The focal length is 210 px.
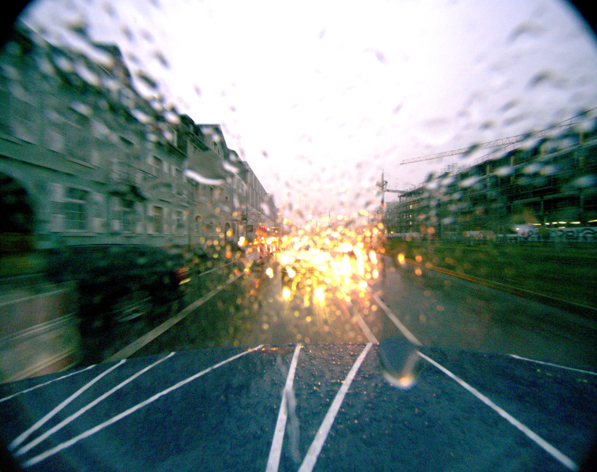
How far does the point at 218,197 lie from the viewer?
26.8 meters

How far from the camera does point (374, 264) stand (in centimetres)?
2305

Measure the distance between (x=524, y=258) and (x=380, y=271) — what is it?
54.6 feet

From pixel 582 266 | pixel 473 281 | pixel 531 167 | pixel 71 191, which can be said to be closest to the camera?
pixel 473 281

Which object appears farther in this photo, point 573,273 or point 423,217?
point 423,217

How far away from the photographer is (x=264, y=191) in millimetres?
67028

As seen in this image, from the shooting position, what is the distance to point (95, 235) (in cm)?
1030

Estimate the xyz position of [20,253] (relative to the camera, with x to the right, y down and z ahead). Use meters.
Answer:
(-10.19, 0.56, 7.64)

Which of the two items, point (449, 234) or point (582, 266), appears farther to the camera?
point (449, 234)

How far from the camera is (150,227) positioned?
14.2 meters

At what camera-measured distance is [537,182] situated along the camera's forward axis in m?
39.3

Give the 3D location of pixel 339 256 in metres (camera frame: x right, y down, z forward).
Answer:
(3.48, 1.59, 18.24)

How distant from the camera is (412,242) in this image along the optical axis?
49.5 m

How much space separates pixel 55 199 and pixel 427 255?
24.4 m

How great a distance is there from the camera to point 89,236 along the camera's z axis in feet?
32.9

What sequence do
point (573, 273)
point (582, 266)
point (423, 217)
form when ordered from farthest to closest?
1. point (423, 217)
2. point (582, 266)
3. point (573, 273)

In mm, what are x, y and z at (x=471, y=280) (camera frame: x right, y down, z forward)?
(6039, 1493, 7388)

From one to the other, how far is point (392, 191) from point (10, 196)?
93.5 feet

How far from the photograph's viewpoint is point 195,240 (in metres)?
20.9

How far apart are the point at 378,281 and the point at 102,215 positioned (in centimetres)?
1361

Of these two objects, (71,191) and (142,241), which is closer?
(71,191)

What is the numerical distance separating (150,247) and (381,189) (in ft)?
79.5

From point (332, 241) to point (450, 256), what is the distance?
34865 mm
